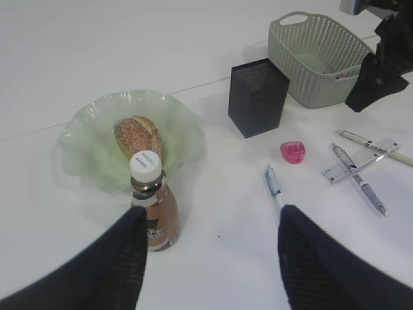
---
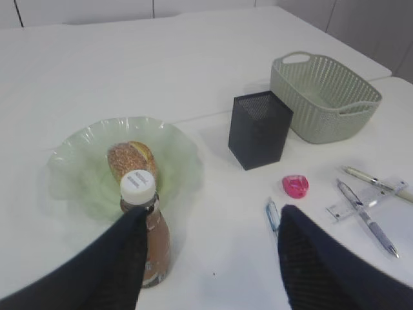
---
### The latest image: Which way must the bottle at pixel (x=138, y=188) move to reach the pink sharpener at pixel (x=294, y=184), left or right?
right

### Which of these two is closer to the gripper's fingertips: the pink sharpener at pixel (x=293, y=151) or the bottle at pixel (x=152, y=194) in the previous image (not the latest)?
bottle

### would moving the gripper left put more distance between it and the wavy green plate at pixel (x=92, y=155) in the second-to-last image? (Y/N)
N

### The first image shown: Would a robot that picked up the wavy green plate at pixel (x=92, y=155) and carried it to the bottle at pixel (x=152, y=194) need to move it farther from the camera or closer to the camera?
closer

